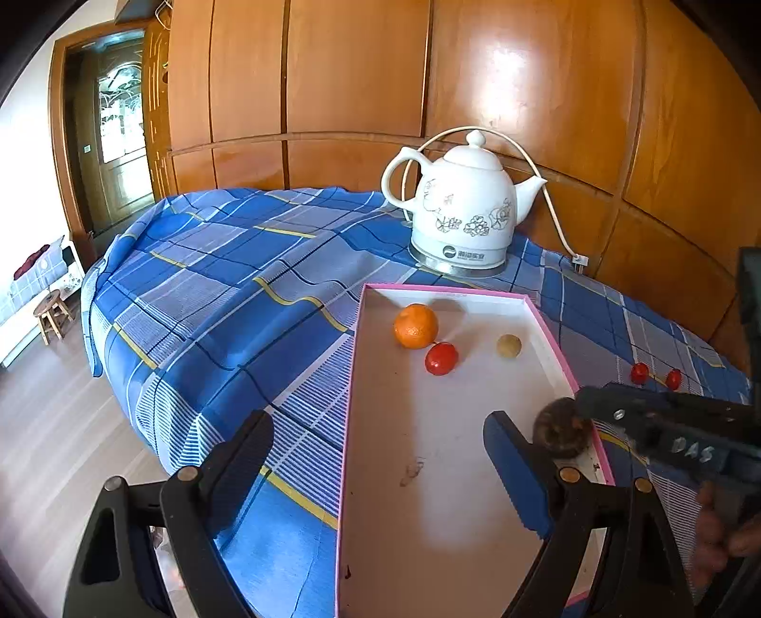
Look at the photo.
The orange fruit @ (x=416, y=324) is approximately 4.0 cm in width.
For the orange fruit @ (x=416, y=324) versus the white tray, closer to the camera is the white tray.
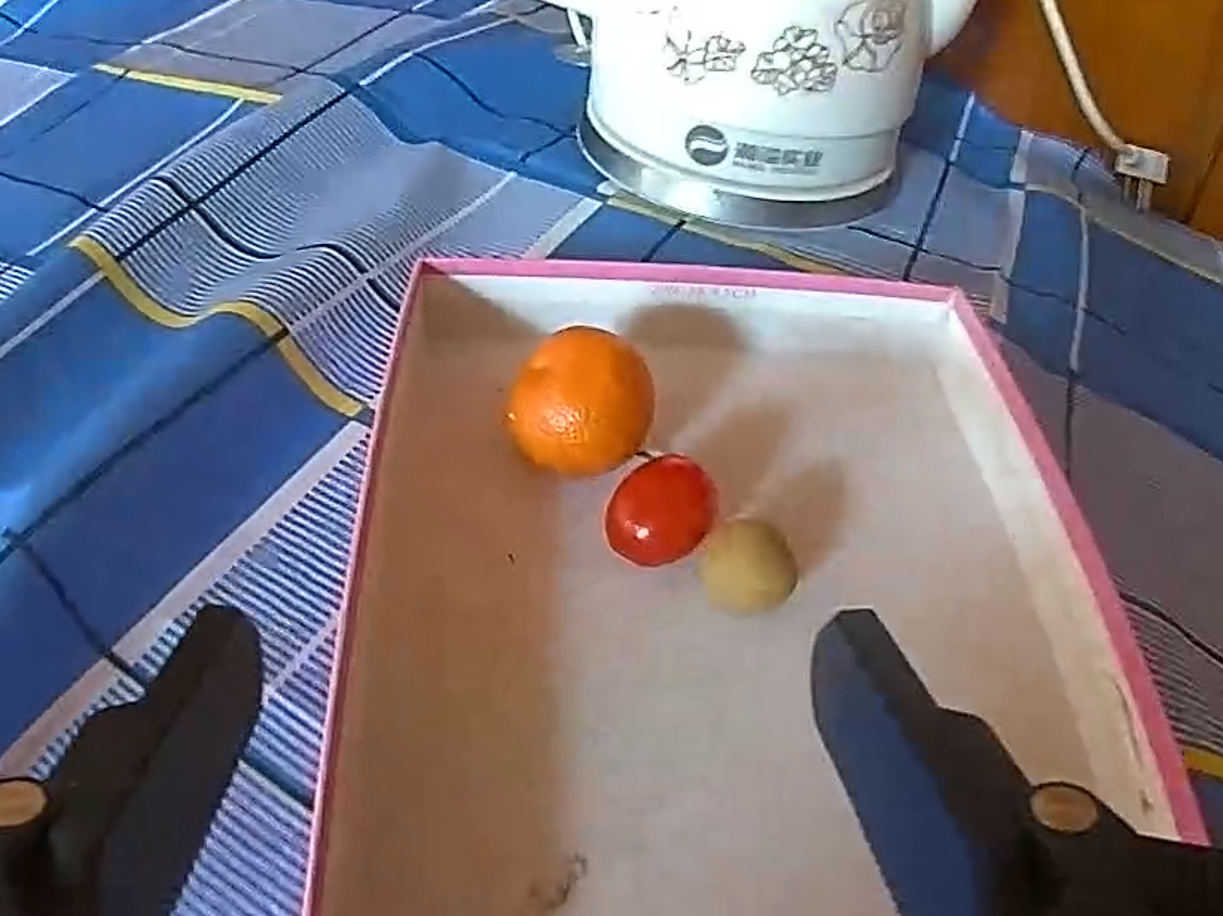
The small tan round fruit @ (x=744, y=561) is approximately 2.3 cm in width.
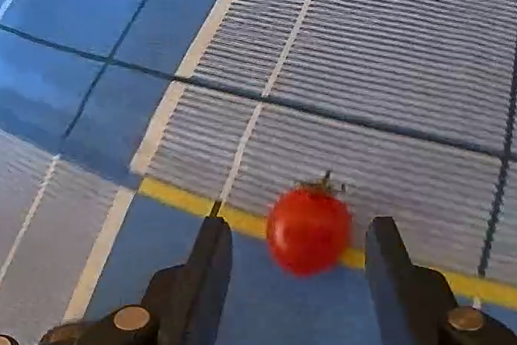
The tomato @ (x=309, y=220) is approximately 2.7 cm in width.
